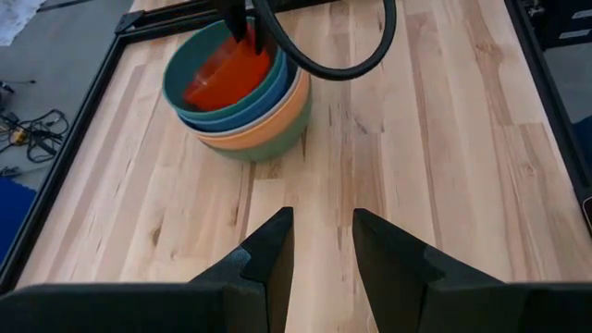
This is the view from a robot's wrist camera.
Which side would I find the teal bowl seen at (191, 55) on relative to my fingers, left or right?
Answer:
left
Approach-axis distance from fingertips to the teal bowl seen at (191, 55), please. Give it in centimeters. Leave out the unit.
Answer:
31.5
